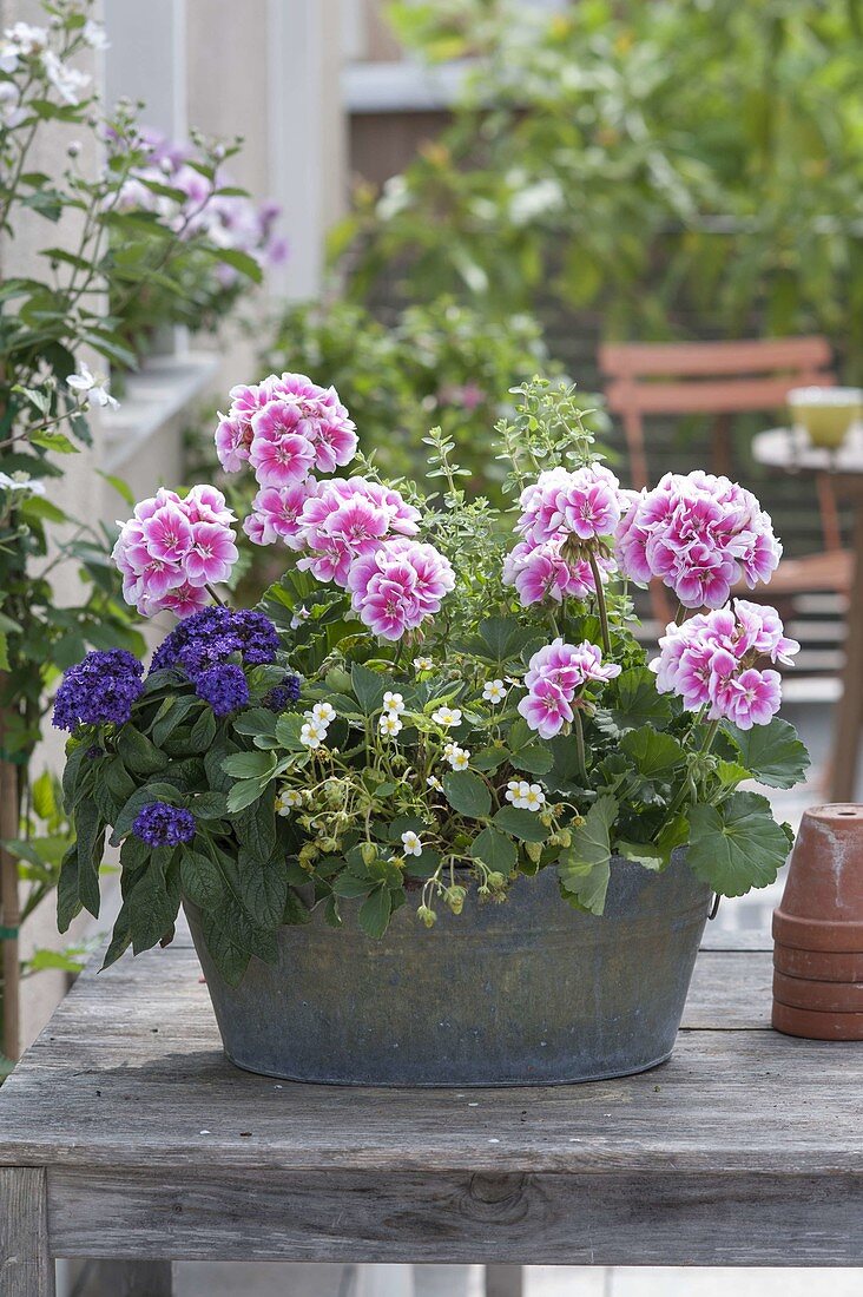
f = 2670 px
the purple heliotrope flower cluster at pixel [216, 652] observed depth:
1.83 meters
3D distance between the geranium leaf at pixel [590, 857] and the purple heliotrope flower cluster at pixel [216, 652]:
0.29 meters
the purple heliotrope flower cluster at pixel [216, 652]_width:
0.09 meters
